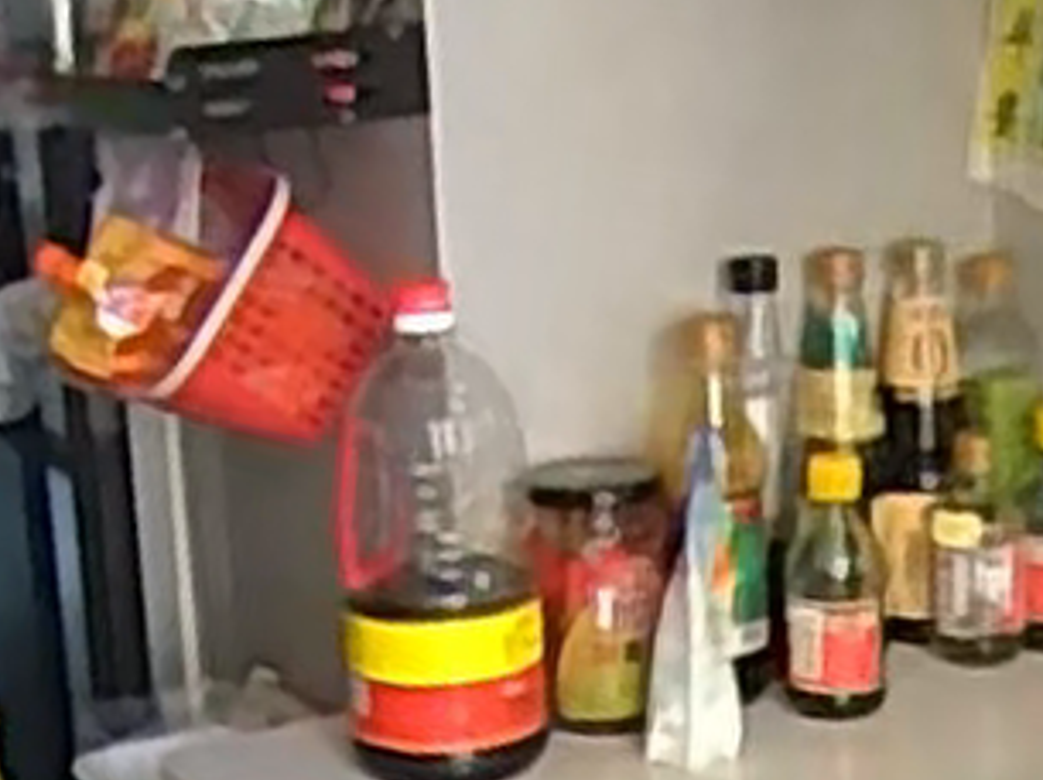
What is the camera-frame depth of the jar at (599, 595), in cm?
149.5
